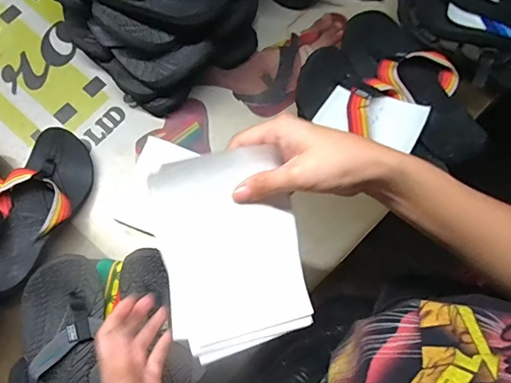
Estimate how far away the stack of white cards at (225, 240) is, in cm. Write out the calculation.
Edges: (149, 138), (231, 356)
Real span ~ 19.1 cm
Span in the image = sqrt((231 - 149)**2 + (356 - 138)**2) = 233 px
Focal length ~ 430 px
Distance = focal length * real span / span in the image = 430 * 19.1 / 233 = 35.2 cm
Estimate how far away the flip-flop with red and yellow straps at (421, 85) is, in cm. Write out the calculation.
Edges: (358, 13), (474, 157)
Real span ~ 27.9 cm
Span in the image = sqrt((474 - 358)**2 + (157 - 13)**2) = 185 px
Distance = focal length * real span / span in the image = 430 * 27.9 / 185 = 64.8 cm
